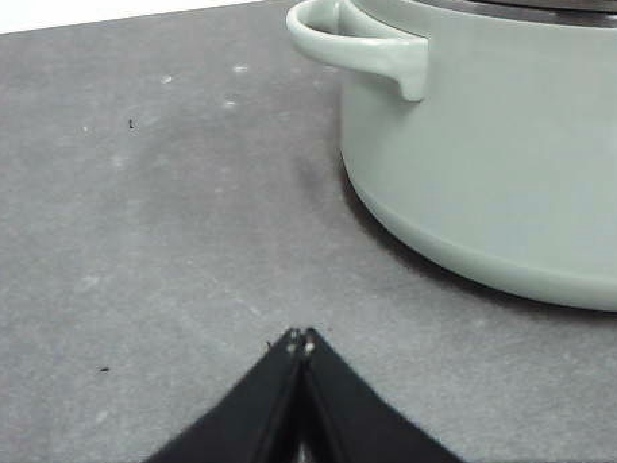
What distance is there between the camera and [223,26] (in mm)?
658

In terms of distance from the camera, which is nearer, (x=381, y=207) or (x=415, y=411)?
(x=415, y=411)

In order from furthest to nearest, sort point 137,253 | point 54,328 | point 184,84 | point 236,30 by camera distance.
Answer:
point 236,30 > point 184,84 > point 137,253 > point 54,328

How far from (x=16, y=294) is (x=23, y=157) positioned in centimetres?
16.0

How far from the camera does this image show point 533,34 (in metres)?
0.204

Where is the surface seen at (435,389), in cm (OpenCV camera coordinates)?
(5.2, 6.5, 25.3)

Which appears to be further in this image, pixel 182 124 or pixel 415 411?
pixel 182 124

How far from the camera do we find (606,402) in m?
0.242

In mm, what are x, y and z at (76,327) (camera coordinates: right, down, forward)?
(-113, 47, 297)

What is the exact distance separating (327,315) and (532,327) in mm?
92

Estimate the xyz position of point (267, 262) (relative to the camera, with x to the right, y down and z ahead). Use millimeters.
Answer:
(-22, 17, 327)

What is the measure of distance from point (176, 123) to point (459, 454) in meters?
0.333

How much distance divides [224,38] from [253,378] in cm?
57.0

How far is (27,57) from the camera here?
62.0 cm

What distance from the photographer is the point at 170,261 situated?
334 mm

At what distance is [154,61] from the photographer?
583 millimetres

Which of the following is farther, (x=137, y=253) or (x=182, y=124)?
(x=182, y=124)

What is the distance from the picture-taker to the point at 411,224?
284mm

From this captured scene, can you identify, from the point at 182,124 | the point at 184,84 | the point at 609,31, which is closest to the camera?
the point at 609,31

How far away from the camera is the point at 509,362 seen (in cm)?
26.1

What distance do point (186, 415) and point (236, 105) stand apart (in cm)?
29.5

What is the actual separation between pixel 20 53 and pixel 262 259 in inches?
17.75

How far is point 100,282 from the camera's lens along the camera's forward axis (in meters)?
0.324
